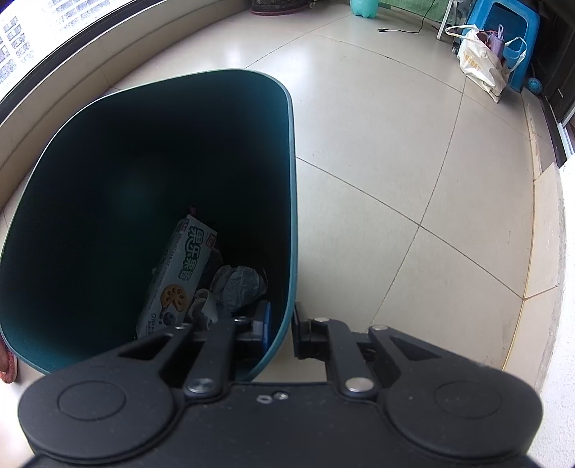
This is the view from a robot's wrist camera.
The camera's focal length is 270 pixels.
Prompt: How far is the biscuit box near (x=179, y=277) from me, looking through this camera? Give it in centimetres.
Response: 28.8

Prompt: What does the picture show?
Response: A black gripper is at the edge of a dark green bin that holds a printed package and some crumpled plastic, on a pale tiled floor.

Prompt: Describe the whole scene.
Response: A large dark green bin stands on a beige tiled floor, with a printed package and crumpled clear or grey plastic inside it. The black gripper fills the bottom of the view, at the bin's near rim. In the background are a blue stool-like item with a pale bag by it, a turquoise object and a dark cable.

Prompt: Please tell me the depth of the point at (x=211, y=171) as seen from the camera. Give it in centimetres.
Response: 23.4

